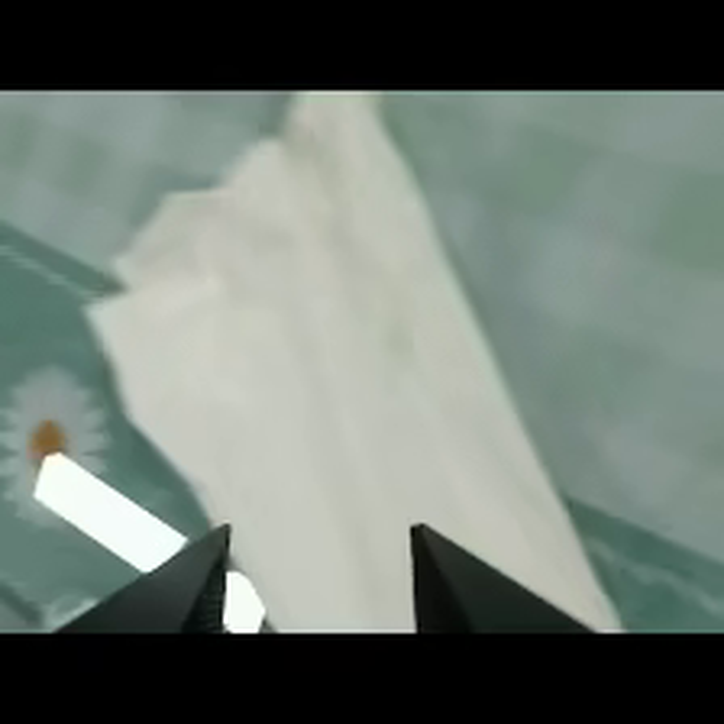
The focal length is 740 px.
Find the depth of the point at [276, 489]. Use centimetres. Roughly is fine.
45 centimetres

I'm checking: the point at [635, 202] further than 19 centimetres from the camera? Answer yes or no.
Yes

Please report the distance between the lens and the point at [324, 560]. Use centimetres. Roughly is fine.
44 centimetres

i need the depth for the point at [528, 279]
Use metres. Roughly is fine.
0.36 metres

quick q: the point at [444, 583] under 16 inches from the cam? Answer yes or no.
Yes

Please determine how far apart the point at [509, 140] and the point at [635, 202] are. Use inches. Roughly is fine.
3 inches

